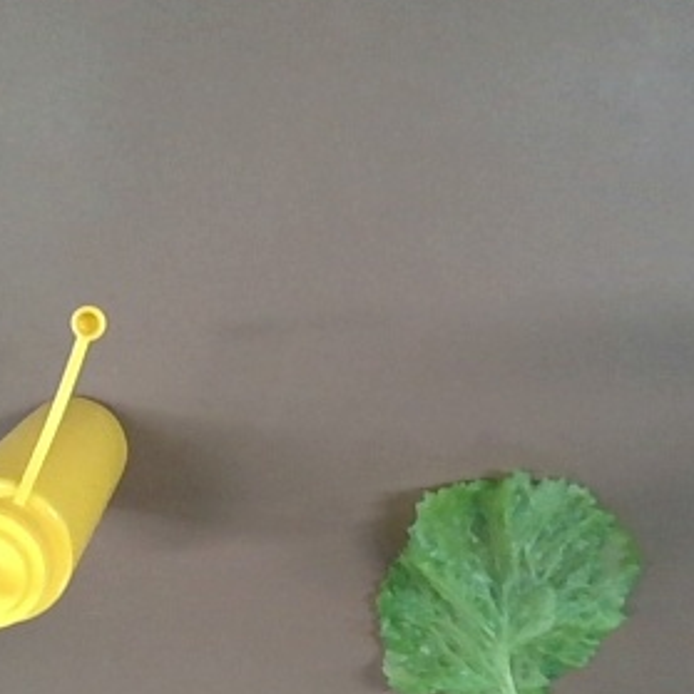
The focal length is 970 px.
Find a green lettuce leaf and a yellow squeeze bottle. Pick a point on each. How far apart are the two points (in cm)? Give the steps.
Green lettuce leaf: at (506, 588), depth ≈ 42.8 cm
Yellow squeeze bottle: at (3, 538), depth ≈ 28.0 cm
Gap across the image ≈ 18.7 cm
Depth gap = 42.8 − 28.0 = 14.8 cm
Distance = √(gap across the image² + depth gap²) = √(18.7² + 14.8²) = 23.8 cm
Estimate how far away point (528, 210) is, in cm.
40.8
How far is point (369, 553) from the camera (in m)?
0.443
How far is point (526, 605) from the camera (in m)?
0.429
